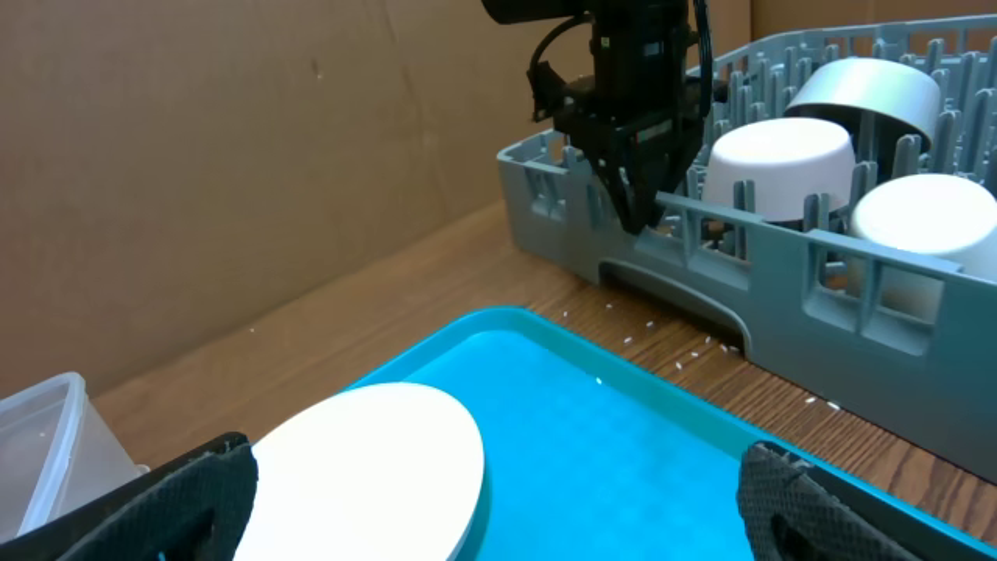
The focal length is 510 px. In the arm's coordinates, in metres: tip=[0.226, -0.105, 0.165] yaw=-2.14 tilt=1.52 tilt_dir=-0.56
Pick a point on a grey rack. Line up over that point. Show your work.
Grey rack: at (905, 368)
Spot straight below the gripper: below the image
Error right in the image ≈ 0.182 m
Error up in the image ≈ 0.138 m
Image right, in the arm's axes = (cos(yaw), sin(yaw)) = (cos(-2.14), sin(-2.14)) = (-0.539, -0.842)
Image up, in the arm's axes = (-sin(yaw), cos(yaw)) = (0.842, -0.539)
Move = error right × image right + error up × image up = 0.182 × (-0.539, -0.842) + 0.138 × (0.842, -0.539) = (0.018, -0.228) m
New position = tip + move = (0.226, -0.105) + (0.018, -0.228) = (0.244, -0.333) m
Length of the move = √(0.018² + (-0.228)²) = 0.229 m
Lined up already (within 0.02 m)? 0.229 ≥ 0.02, so no
